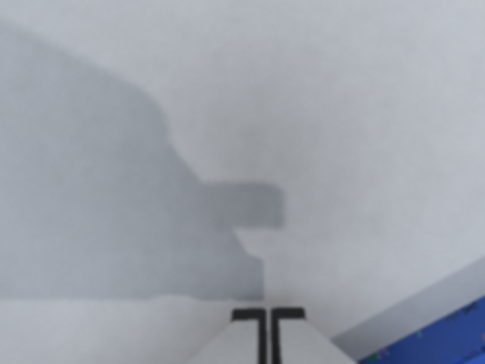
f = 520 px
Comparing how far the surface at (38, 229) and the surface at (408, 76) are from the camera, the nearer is the surface at (408, 76).
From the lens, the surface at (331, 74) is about 0.11 metres away.
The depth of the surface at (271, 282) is 0.13 metres.
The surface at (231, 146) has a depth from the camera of 0.11 metres.
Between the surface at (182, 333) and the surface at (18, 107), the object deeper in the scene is the surface at (182, 333).
